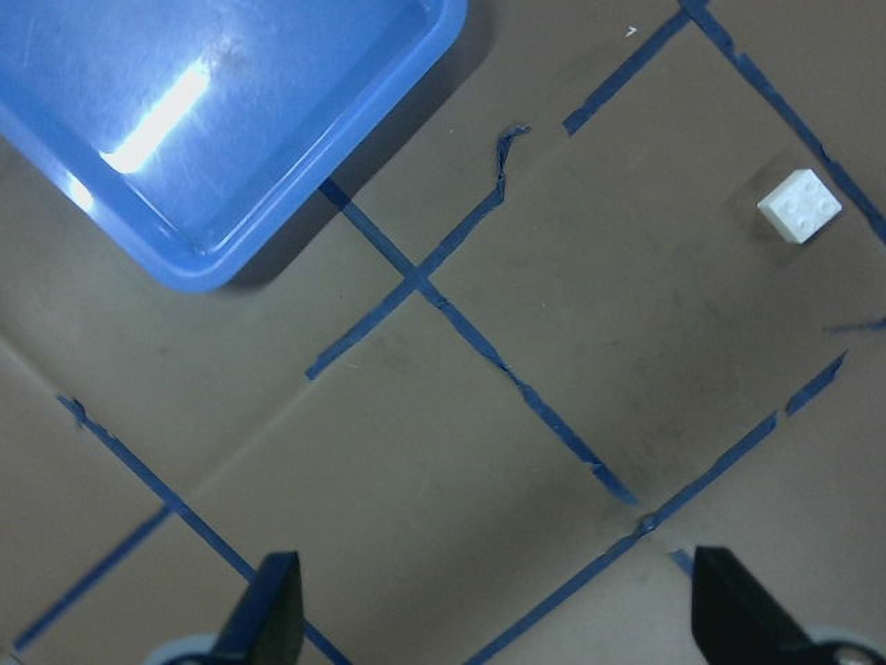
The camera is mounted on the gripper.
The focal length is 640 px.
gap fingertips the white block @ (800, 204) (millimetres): 333
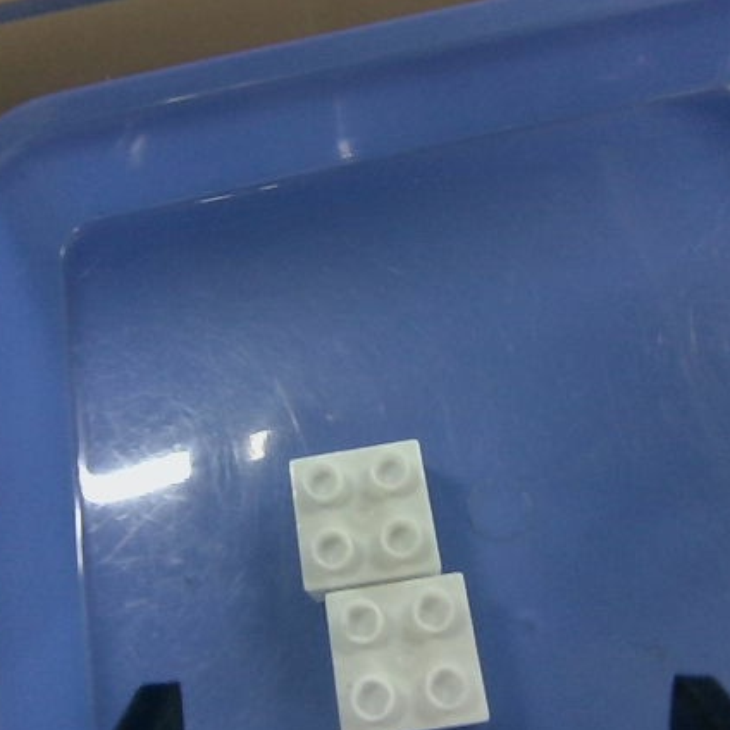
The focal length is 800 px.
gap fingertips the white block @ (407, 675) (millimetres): 55
